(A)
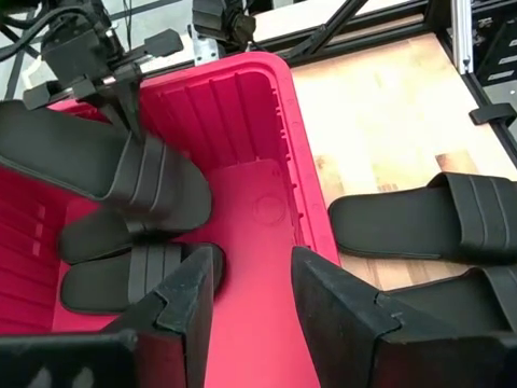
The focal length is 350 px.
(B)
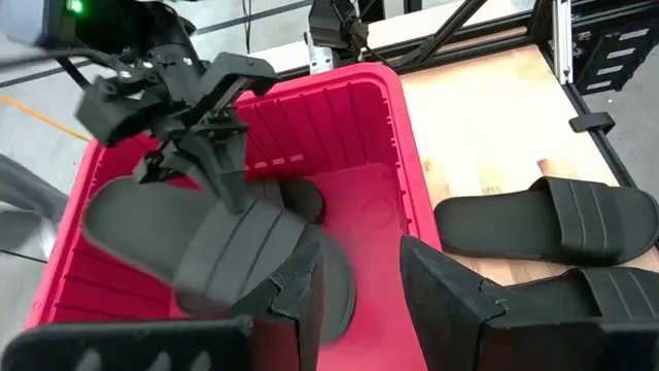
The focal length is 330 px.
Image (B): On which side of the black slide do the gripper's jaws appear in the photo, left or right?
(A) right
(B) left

(B) left

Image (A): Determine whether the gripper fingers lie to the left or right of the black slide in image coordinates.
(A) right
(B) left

(B) left

